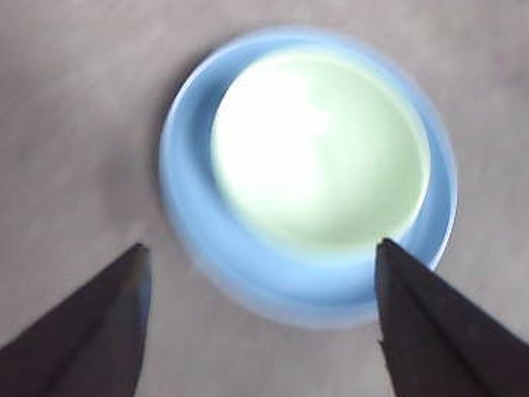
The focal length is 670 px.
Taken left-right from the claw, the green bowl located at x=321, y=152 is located 4 cm right.
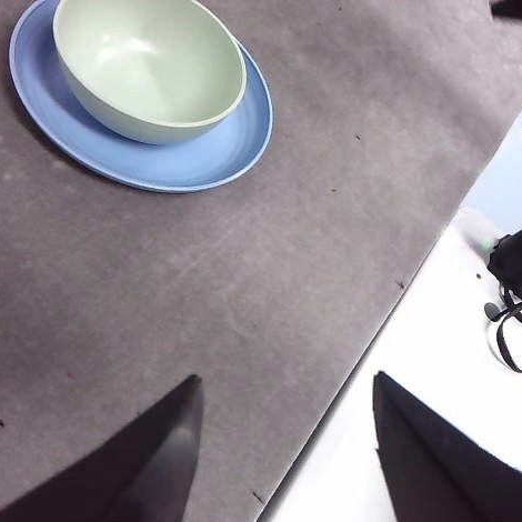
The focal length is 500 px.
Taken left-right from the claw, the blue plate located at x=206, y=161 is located 7 cm left.
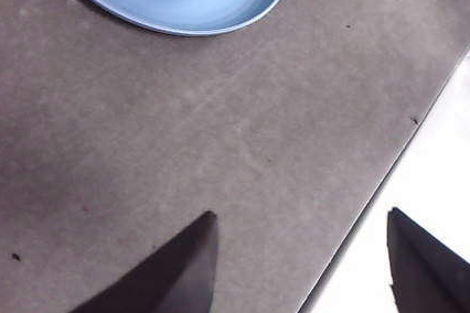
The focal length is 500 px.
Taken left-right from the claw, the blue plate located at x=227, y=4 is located 6 cm left.
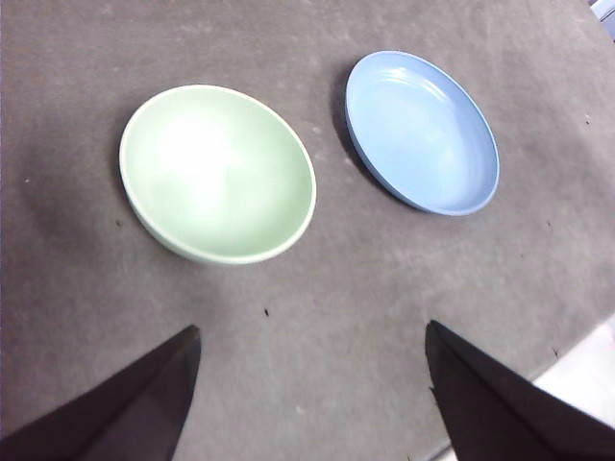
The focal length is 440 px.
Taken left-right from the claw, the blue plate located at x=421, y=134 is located 12 cm right.
